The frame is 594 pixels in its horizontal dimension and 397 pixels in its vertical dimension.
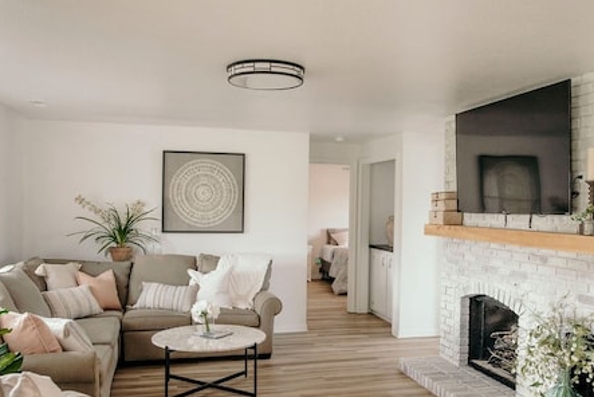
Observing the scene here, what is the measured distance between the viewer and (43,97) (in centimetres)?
484

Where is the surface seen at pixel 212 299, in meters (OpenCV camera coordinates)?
(-0.80, 0.97, 5.46)

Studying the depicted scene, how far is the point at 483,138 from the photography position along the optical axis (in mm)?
4315

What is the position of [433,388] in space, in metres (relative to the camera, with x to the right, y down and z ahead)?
(1.10, 1.53, 4.42)

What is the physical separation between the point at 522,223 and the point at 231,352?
3000 mm

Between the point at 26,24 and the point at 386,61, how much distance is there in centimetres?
189

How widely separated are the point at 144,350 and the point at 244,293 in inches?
42.2

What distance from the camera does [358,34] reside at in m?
2.81

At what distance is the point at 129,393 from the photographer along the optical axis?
14.7 feet

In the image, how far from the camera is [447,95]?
4280mm

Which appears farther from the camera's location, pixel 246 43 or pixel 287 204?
pixel 287 204

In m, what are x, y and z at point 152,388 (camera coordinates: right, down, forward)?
(-1.17, 1.54, 4.63)

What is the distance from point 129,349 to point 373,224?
3769 millimetres

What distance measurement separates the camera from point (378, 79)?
3797mm

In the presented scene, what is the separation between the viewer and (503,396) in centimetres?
405

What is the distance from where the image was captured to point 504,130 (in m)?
4.02

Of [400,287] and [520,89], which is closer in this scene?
[520,89]

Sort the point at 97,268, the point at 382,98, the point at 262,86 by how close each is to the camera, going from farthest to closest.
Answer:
the point at 97,268
the point at 382,98
the point at 262,86

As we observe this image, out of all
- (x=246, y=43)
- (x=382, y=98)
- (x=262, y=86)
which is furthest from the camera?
(x=382, y=98)

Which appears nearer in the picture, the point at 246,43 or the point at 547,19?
the point at 547,19

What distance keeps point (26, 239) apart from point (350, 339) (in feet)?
12.0

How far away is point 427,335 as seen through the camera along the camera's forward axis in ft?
21.2

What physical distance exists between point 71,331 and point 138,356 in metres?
1.86
